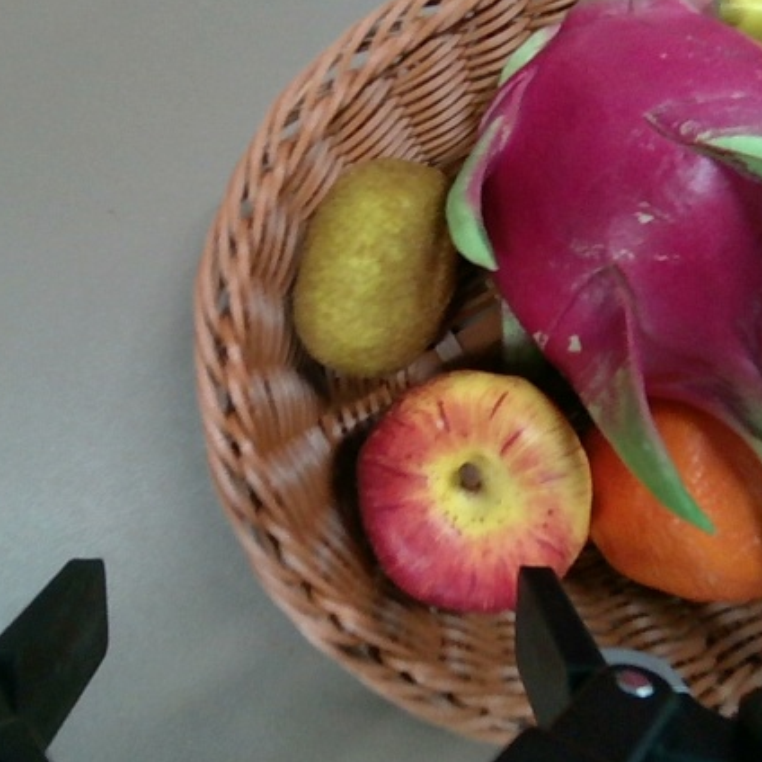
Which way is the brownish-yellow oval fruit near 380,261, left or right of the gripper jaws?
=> right
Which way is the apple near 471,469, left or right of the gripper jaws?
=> right
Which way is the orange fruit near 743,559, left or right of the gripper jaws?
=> right
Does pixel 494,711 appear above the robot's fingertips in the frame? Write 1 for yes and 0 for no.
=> 0
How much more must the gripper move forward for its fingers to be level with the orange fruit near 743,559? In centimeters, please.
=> approx. 2.8 centimeters
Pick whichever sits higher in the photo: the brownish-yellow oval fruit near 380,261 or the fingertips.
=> the brownish-yellow oval fruit near 380,261
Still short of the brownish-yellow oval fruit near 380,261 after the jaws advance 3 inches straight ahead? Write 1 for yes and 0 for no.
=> 0
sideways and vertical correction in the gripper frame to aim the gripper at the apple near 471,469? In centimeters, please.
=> right: 4.3 centimeters; up: 2.3 centimeters
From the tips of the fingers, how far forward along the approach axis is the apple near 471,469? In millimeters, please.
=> approx. 34 millimeters
